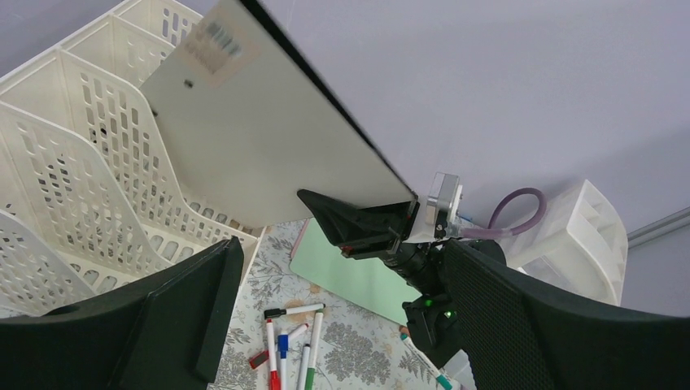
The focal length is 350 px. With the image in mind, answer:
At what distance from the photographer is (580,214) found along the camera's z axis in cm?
63.7

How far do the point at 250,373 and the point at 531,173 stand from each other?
0.68m

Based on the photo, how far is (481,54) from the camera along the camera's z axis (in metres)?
0.58

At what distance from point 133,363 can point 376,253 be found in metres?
0.32

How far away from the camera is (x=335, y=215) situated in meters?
0.40

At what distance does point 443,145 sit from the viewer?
0.74 metres

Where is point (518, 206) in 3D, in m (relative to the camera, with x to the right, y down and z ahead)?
(0.418, 0.019, 0.846)

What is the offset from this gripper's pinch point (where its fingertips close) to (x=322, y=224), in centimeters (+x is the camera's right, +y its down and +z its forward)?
(-2.6, 1.2, 26.6)

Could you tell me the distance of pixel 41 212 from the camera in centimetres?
37.5

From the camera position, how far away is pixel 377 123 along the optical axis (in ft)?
2.35

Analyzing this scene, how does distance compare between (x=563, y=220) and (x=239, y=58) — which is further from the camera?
(x=563, y=220)

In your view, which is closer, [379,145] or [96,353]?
[96,353]

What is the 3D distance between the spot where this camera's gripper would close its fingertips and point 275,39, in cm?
19.1

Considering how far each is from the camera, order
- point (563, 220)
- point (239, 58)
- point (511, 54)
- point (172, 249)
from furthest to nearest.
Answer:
1. point (563, 220)
2. point (511, 54)
3. point (172, 249)
4. point (239, 58)

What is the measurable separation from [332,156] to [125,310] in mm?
282

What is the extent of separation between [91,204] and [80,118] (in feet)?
0.34

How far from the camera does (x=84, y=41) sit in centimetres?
35.7

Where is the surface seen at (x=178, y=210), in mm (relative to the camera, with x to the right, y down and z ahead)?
(-240, 17, 497)

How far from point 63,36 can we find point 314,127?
382mm

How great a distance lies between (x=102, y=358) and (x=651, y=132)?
866mm

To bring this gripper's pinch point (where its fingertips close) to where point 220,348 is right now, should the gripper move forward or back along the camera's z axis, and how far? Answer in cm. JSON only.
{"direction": "back", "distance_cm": 2.6}

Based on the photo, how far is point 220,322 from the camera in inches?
4.81

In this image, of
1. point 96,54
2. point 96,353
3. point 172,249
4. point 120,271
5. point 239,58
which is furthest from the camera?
point 172,249

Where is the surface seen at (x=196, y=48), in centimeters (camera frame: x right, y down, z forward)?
(-12.7, -12.8, 29.5)

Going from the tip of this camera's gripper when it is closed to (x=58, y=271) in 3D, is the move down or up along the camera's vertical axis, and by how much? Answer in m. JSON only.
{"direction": "down", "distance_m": 0.045}

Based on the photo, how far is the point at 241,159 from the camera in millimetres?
398
